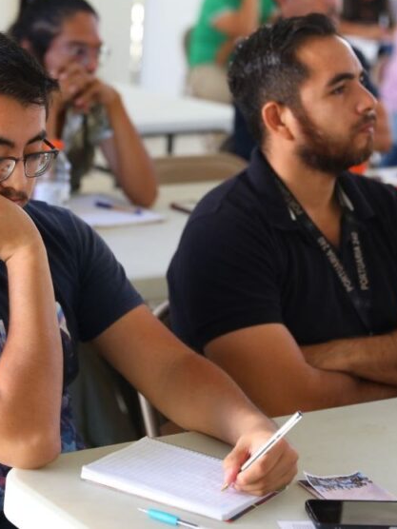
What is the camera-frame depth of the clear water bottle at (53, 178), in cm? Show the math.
Opposite edges: (62, 141), (45, 202)
Real span across the view ≈ 15.2 cm
Apparent span = sqrt((62 - 45)^2 + (202 - 141)^2) = 63 px
Focal length ≈ 1270 px
Distance from the camera = focal length * real span / apparent span = 1270 * 15.2 / 63 = 306.4 cm
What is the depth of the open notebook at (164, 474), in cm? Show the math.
Opposite edges: (106, 456), (262, 502)
Real span across the view ≈ 20.2 cm
Apparent span = sqrt((262 - 106)^2 + (502 - 456)^2) = 163 px
Distance from the camera = focal length * real span / apparent span = 1270 * 20.2 / 163 = 157.4 cm
